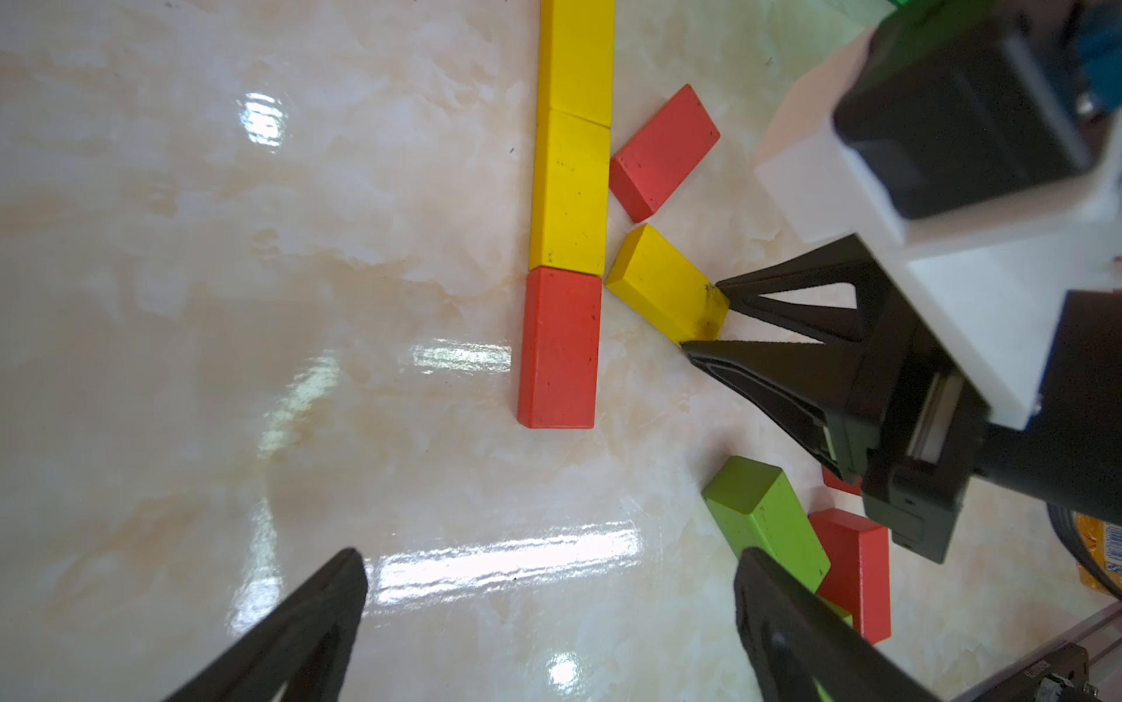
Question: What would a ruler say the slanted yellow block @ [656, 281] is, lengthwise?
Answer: 2.4 inches.

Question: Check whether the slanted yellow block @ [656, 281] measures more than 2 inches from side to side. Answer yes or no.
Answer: No.

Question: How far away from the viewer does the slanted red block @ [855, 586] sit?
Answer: 8.2 inches.

